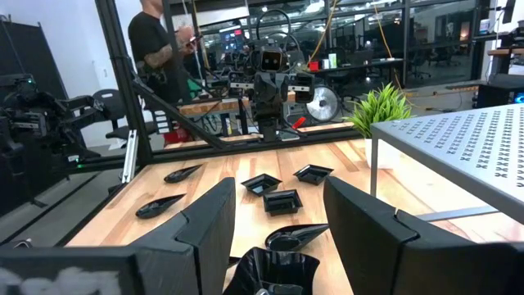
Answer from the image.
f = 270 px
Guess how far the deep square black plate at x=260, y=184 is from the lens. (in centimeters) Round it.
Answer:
53
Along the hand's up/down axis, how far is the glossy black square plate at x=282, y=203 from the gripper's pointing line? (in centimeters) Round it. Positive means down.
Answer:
20
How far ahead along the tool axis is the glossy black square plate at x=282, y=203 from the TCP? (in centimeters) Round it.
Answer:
29
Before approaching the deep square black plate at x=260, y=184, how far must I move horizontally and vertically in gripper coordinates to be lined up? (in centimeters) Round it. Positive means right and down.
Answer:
-1, 21
